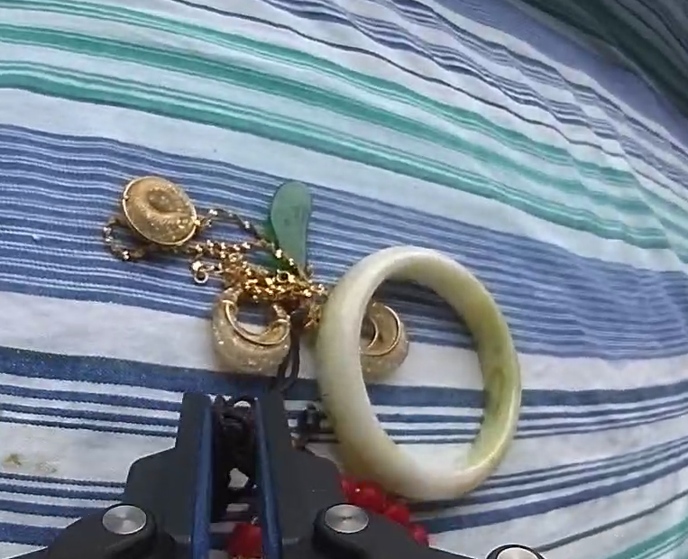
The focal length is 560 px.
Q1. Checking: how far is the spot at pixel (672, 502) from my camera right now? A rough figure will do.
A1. roughly 23 centimetres

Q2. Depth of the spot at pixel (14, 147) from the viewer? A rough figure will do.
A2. roughly 13 centimetres

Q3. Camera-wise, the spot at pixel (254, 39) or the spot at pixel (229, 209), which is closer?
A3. the spot at pixel (229, 209)

